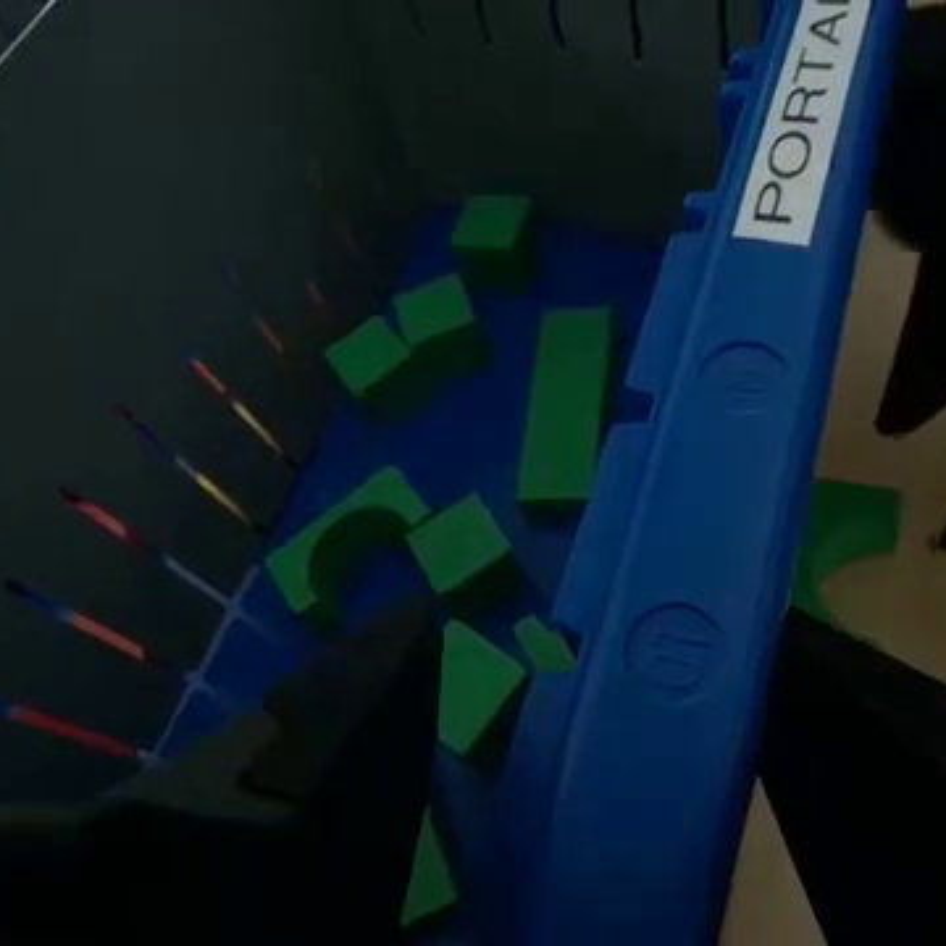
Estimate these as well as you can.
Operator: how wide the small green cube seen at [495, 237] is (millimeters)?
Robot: About 31 millimetres
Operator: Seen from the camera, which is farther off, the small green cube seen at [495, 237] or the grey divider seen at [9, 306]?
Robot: The small green cube
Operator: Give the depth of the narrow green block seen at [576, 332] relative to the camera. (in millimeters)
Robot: About 300 millimetres
